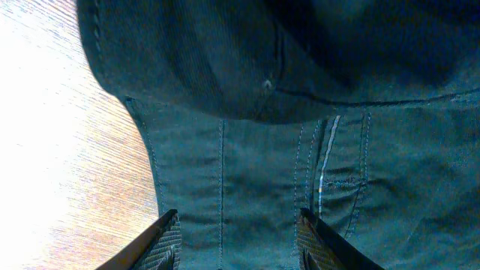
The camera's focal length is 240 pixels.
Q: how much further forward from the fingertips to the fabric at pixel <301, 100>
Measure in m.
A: Approximately 0.069 m
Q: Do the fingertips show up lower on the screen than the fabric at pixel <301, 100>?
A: Yes
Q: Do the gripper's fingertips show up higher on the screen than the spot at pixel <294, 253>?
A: Yes
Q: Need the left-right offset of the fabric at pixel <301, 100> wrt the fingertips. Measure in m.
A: Right: 0.037 m
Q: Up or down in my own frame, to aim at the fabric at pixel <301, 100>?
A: Up
